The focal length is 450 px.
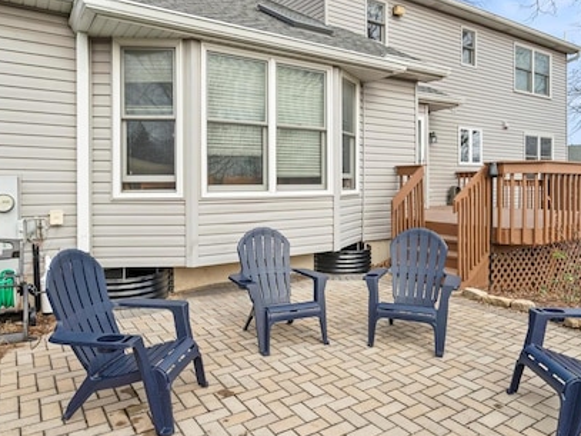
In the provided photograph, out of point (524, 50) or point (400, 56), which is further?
point (524, 50)

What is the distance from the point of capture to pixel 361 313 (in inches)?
196

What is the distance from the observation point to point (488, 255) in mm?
6118

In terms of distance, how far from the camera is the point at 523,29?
12.5 meters

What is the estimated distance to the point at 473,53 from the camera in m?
12.0

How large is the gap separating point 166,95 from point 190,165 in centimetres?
88

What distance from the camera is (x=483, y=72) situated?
12.2 metres

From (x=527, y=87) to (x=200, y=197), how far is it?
12208mm

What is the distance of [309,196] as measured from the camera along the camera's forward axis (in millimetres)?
6171

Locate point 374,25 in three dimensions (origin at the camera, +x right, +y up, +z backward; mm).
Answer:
(1954, 4461, -10067)

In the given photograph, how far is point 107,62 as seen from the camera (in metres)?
5.10

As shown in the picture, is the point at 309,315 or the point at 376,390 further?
the point at 309,315

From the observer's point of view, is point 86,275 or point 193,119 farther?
point 193,119

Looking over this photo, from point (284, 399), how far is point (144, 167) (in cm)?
333

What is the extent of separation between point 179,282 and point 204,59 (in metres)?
2.78

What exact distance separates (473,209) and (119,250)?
4494 mm

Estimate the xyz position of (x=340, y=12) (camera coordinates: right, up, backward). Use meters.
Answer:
(1.07, 4.39, -9.30)

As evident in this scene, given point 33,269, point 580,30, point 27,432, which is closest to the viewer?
point 27,432

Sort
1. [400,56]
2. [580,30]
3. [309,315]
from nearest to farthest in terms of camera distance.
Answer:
[309,315]
[400,56]
[580,30]

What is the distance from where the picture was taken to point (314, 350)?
3.93m

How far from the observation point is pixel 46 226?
5057mm

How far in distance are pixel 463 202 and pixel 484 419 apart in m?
3.53

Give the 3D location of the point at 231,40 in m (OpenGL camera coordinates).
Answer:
(-0.69, 2.11, -5.24)
